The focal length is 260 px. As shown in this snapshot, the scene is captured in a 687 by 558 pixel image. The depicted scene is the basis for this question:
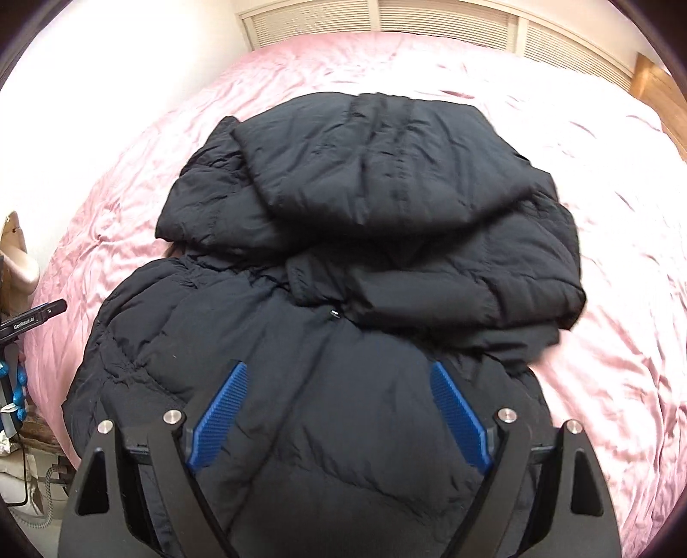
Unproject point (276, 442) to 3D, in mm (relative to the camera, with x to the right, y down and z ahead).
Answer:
(-48, 117, 173)

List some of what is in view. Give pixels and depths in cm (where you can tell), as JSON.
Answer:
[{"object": "jacket", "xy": [365, 223], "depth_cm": 20.0}, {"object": "wooden post", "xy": [657, 95]}]

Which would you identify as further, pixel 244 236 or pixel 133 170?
pixel 133 170

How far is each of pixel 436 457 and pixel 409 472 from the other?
0.075 ft

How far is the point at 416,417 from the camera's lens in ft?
0.548

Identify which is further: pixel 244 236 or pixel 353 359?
pixel 244 236

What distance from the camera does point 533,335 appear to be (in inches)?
7.26

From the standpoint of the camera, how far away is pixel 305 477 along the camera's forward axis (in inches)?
6.05

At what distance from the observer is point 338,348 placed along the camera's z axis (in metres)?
0.200

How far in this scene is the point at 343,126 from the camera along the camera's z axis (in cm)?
23.4

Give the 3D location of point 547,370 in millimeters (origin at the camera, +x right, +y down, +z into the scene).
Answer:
(222, 87, 209)

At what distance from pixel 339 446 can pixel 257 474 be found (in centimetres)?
7.0

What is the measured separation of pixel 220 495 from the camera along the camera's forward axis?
0.455 feet

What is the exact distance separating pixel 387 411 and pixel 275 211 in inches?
7.72

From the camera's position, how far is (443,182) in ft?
0.620

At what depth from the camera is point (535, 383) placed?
0.628ft

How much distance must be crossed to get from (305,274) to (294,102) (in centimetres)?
22.9

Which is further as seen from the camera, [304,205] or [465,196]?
[304,205]
